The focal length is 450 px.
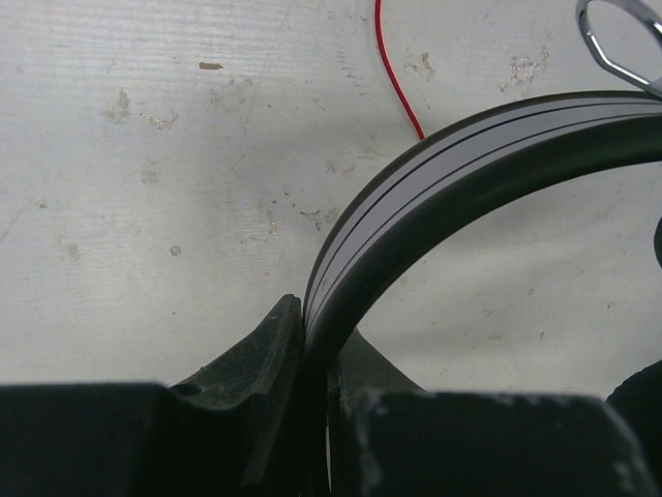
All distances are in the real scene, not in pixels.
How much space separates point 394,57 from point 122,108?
158 millimetres

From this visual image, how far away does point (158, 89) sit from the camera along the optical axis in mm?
246

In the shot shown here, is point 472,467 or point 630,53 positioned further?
point 630,53

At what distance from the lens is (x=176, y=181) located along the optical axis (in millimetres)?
264

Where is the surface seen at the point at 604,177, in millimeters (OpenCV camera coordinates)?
(198, -51, 322)

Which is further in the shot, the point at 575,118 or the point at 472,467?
the point at 575,118

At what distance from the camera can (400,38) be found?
26.3 cm

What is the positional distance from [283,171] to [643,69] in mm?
252

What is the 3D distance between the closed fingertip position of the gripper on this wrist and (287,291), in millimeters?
154

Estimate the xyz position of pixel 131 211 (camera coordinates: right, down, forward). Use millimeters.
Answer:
(-118, -22, 264)

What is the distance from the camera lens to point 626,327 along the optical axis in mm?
373

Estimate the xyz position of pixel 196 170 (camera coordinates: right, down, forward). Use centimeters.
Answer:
(-8.0, -4.6, 26.4)

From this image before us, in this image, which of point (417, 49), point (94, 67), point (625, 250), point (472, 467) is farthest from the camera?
point (625, 250)

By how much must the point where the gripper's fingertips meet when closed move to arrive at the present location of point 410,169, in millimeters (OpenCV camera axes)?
(23, -36, -50)

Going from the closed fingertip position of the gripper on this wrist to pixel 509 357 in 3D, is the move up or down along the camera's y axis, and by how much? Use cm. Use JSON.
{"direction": "down", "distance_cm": 6.9}

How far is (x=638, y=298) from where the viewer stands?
36.6 centimetres

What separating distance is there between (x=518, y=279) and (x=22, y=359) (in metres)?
0.345

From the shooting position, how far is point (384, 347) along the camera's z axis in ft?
1.088

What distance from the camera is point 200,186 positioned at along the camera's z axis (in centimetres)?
26.8

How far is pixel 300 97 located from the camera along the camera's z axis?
26.3cm

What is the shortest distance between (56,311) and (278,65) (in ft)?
0.660

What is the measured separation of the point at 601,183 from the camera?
32.3cm

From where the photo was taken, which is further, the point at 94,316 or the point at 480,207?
the point at 94,316

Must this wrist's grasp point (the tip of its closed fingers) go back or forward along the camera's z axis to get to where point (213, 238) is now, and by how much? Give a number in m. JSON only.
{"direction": "forward", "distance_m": 0.130}

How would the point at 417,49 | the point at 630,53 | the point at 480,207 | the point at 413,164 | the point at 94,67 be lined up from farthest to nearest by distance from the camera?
the point at 630,53 > the point at 417,49 > the point at 94,67 > the point at 413,164 > the point at 480,207

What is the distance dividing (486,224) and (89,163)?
25.6 cm

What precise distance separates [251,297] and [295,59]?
150mm
